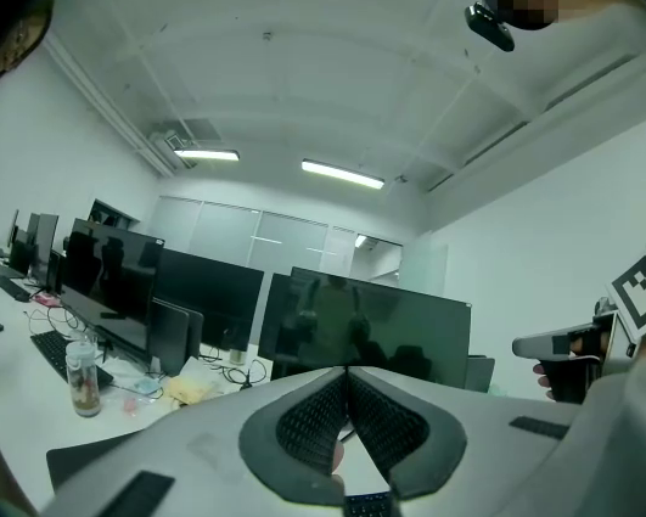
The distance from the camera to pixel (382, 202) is 125 in.
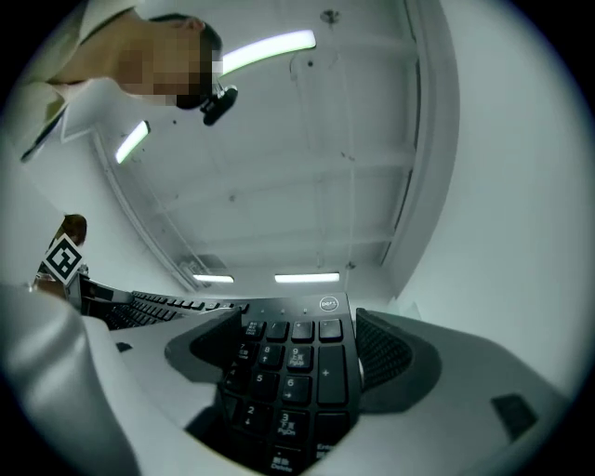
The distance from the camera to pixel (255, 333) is 3 in.
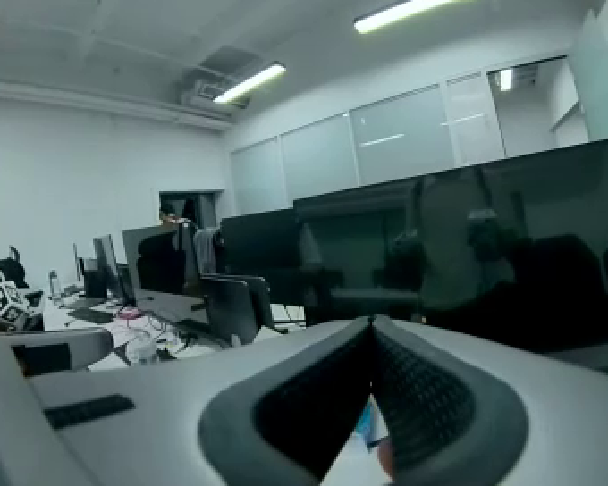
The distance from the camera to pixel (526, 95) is 74 in.
